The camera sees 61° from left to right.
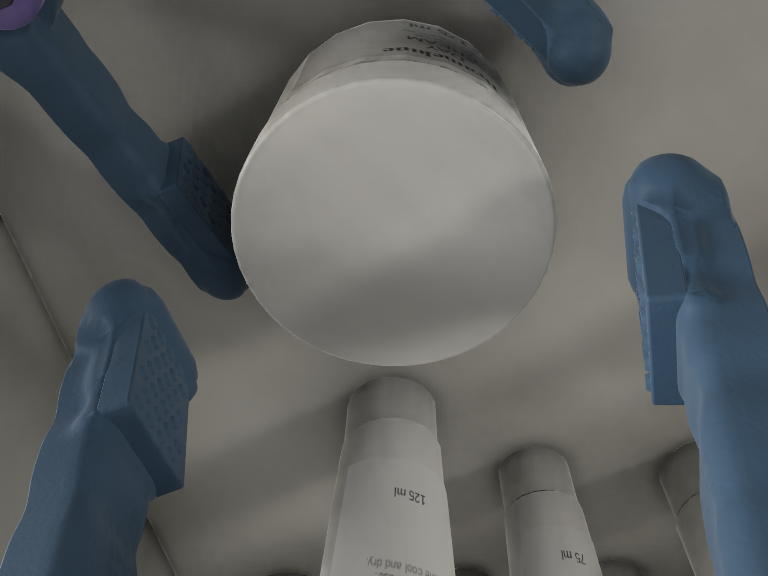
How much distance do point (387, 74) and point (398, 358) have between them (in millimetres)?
70

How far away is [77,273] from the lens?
0.742 feet

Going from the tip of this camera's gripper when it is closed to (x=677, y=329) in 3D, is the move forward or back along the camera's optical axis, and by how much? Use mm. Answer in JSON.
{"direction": "back", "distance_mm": 42}

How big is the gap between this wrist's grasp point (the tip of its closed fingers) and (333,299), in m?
0.024

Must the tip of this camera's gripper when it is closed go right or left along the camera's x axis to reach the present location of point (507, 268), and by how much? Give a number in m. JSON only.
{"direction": "right", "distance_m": 0.027}

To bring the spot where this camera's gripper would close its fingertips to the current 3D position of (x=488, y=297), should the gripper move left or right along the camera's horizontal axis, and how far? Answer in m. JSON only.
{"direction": "right", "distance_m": 0.023}

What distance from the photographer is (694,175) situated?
0.111 metres

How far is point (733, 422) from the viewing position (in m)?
0.073

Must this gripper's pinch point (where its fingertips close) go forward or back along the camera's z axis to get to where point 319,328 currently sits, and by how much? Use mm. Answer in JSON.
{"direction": "forward", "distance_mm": 25}

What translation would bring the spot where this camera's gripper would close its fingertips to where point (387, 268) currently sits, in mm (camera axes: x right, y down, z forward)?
(-1, -3, 15)

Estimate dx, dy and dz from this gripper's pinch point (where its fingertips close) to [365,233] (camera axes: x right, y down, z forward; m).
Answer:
(-0.006, -0.010, 0.010)

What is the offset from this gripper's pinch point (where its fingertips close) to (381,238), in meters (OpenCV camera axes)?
(-0.002, -0.009, 0.010)

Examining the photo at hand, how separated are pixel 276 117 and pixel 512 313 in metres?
0.070

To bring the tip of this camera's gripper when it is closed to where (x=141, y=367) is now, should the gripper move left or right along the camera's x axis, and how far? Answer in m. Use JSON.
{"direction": "left", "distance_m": 0.044}

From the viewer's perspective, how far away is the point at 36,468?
99mm

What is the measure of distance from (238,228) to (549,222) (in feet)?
0.225

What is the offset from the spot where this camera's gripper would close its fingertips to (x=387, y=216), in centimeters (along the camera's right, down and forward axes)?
(-0.1, -1.4, 0.7)

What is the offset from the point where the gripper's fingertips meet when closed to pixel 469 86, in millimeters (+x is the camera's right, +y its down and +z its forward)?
(16, -40, -2)

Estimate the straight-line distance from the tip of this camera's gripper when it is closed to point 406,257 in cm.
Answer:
1.4

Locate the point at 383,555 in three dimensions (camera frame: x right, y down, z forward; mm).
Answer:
(0, 76, 186)
